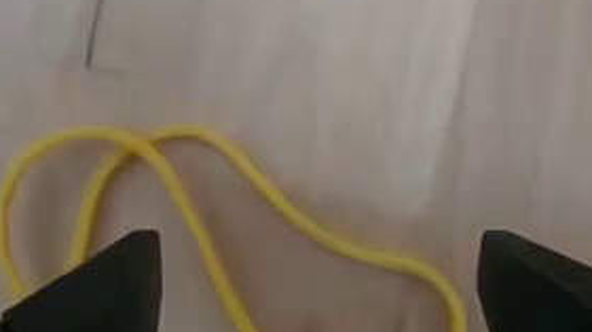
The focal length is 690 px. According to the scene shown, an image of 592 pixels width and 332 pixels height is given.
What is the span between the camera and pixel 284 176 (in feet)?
0.413

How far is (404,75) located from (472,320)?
0.046 m

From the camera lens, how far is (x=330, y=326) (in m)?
0.127

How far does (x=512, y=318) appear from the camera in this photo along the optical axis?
96mm

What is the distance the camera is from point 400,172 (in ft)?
0.413

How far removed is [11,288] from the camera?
0.409 feet

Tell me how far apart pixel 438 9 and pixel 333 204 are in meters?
0.040

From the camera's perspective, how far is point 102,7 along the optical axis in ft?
0.407

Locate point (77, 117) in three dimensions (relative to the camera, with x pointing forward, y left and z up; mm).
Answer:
(125, 40, 9)

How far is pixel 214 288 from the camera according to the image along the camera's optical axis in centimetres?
12.6

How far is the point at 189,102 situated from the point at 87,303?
0.055m

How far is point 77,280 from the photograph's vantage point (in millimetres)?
85

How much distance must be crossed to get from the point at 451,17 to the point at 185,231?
6.2cm

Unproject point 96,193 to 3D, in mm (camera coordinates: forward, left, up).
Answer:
(124, 37, -5)

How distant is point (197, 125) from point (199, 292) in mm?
31

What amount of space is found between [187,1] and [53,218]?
47mm

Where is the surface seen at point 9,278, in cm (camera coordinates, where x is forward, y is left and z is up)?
(12.4, 5.3, -2.0)

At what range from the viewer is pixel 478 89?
0.126 m
